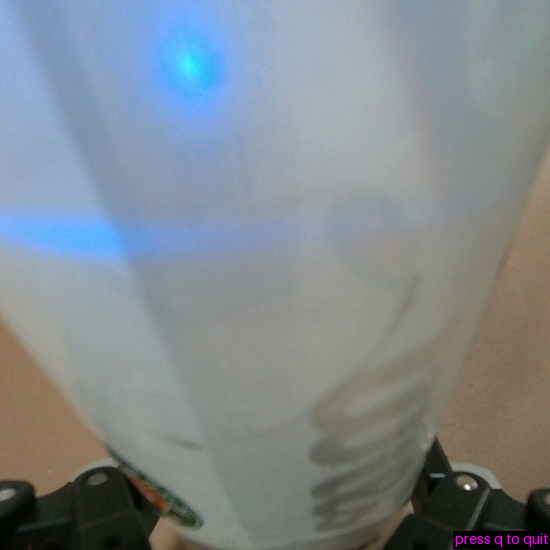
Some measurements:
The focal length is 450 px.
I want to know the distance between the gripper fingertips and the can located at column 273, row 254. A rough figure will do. 8 cm
